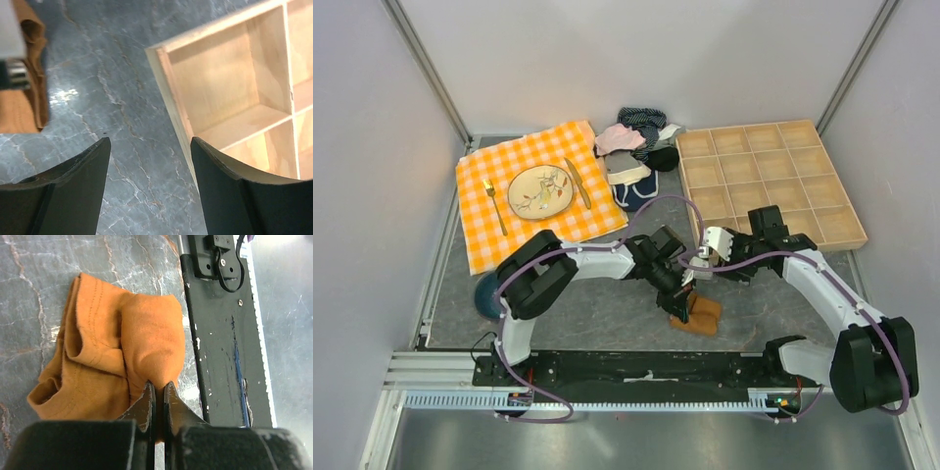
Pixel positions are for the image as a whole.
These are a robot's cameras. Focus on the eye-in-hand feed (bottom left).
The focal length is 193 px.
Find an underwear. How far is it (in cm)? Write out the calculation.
Position in the image: (97, 347)
Edge pixels: (56, 344), (179, 375)
Size in the image = √((179 - 56)² + (375 - 344)²) = 127 px
Actual size ≈ 9.0 cm
Distance = focal length × actual size / size in the image = 193 × 9.0 / 127 = 13.7 cm
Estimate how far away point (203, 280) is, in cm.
21.4
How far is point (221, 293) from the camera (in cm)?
22.5
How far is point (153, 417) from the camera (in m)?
0.080
